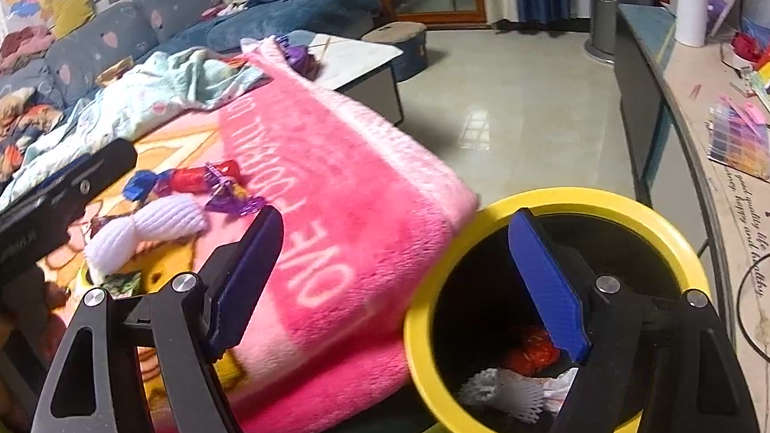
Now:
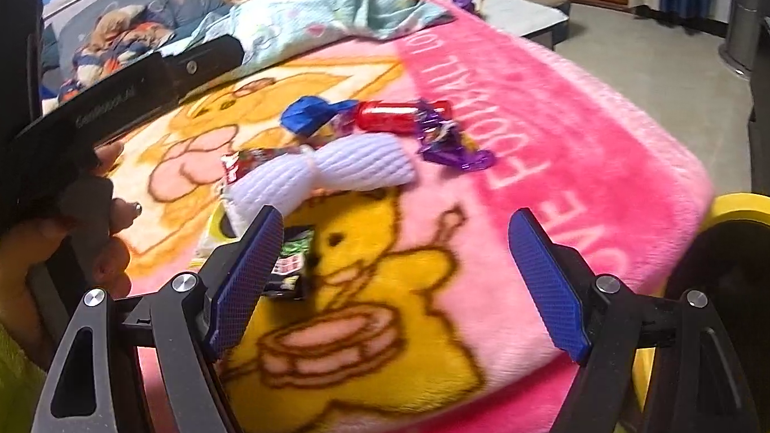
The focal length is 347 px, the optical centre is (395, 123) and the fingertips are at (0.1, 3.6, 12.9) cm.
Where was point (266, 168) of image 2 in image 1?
[104, 230]
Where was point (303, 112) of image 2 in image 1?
[135, 184]
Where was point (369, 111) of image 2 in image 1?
[180, 177]
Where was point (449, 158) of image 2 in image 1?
[227, 206]
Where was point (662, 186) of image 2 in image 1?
[402, 205]
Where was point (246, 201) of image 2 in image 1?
[93, 256]
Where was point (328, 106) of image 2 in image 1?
[154, 176]
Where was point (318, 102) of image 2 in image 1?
[145, 174]
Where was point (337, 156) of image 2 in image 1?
[147, 216]
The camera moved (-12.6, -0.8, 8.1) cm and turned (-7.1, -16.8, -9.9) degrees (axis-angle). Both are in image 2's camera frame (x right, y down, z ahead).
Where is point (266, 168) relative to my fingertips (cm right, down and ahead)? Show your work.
In image 1: (104, 230)
Lens distortion: too large to triangulate
Depth by eye ≈ 25.2 cm
Right of the camera ≈ -9.9 cm
Down from the camera ≈ 3.5 cm
From the fingertips = (right, down, depth) − fingertips = (-9.9, 3.5, 25.2) − (0.1, 3.6, 12.9) = (-10.0, -0.1, 12.3) cm
If I closed now, would that point be between the fingertips? no
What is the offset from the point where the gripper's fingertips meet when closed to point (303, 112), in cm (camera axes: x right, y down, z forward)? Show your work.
In image 1: (135, 184)
Lens distortion: too large to triangulate
Depth by eye ≈ 35.2 cm
Right of the camera ≈ -9.6 cm
Down from the camera ≈ -1.2 cm
From the fingertips = (right, down, depth) − fingertips = (-9.6, -1.2, 35.2) − (0.1, 3.6, 12.9) = (-9.7, -4.8, 22.3) cm
If I closed now, would that point be between the fingertips? no
